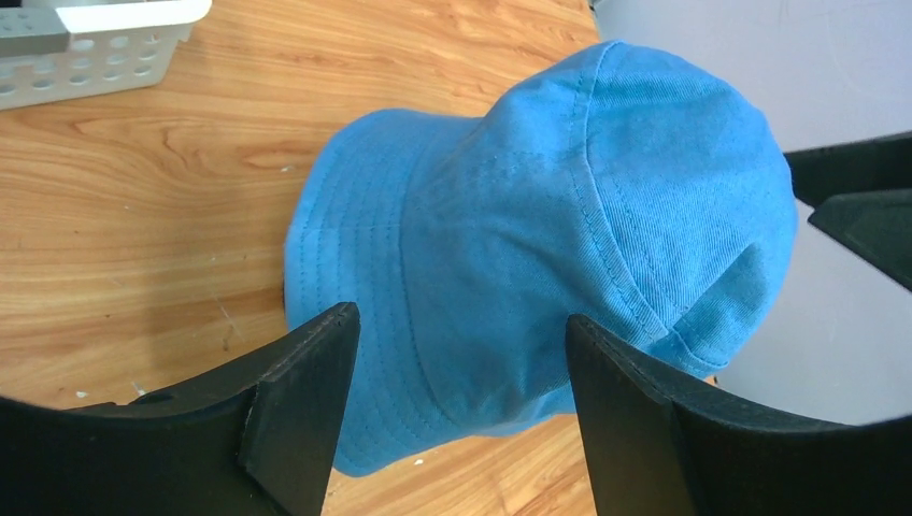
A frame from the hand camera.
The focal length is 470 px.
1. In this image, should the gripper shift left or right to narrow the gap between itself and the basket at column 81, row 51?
Left
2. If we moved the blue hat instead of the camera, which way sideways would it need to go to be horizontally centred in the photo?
Left
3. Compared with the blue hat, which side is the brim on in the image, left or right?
Left
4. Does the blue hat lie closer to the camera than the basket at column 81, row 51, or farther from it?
Closer
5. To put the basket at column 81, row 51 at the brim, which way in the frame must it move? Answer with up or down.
Down
